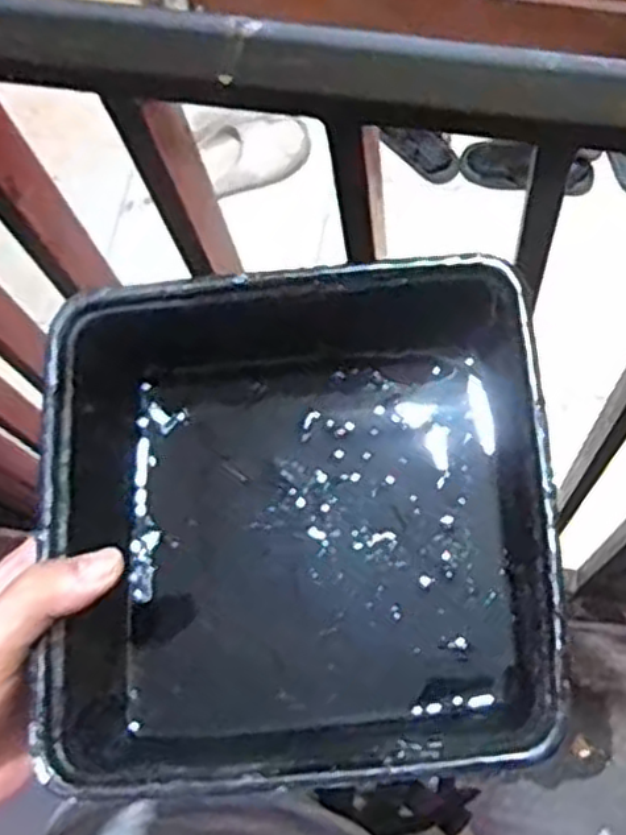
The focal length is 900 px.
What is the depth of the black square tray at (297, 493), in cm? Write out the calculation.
Edge pixels: (297, 268), (297, 785)
Physical span ≈ 21.6 cm
Apparent span = 785 - 268 = 517 px
Distance from the camera = focal length * physical span / apparent span = 900 * 21.6 / 517 = 37.6 cm
